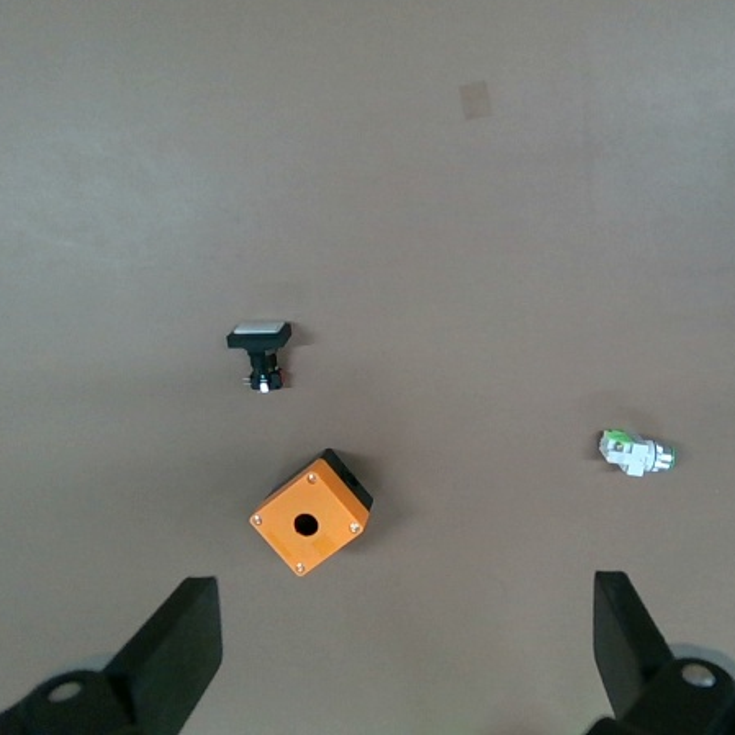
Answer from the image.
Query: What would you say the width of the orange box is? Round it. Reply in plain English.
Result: About 10 centimetres.
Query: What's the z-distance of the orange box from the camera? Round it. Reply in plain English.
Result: 55 centimetres.
